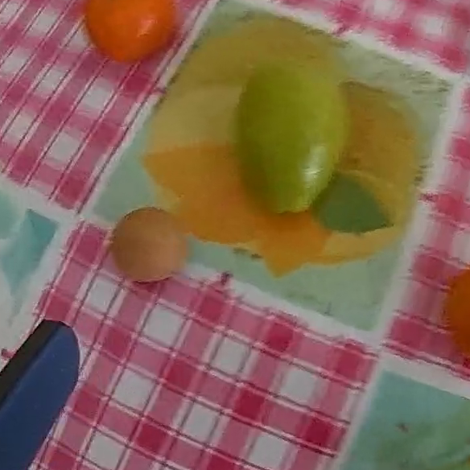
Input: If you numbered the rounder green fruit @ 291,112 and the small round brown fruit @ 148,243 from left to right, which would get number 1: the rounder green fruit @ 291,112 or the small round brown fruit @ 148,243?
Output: The small round brown fruit
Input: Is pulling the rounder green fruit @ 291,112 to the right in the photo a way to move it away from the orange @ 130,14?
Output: Yes
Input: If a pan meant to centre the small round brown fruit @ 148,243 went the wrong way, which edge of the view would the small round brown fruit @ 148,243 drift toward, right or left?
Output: Left
